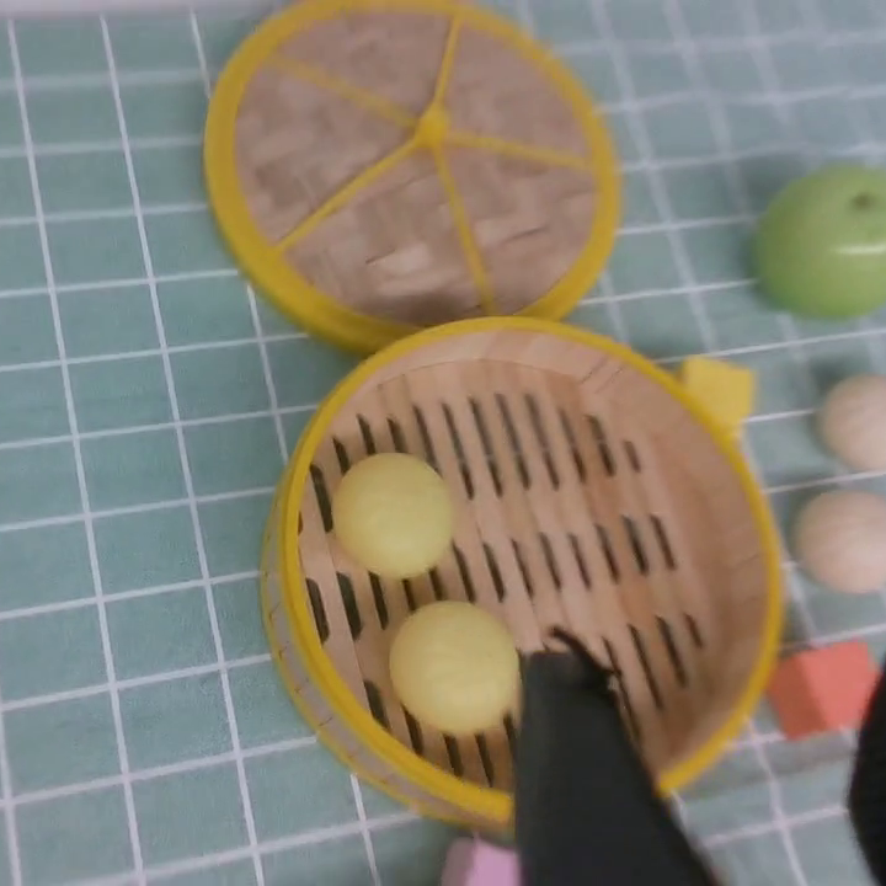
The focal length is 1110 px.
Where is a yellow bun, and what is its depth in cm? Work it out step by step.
Pixel: (452, 650)
Endpoints: (454, 602), (454, 734)
Size in the image = 734 - 602 = 132 px
Physical size ≈ 5.3 cm
Distance = focal length * physical size / size in the image = 1110 * 5.3 / 132 = 44.6 cm
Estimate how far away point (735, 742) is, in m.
0.530
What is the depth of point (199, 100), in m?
0.602
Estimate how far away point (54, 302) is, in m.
0.545
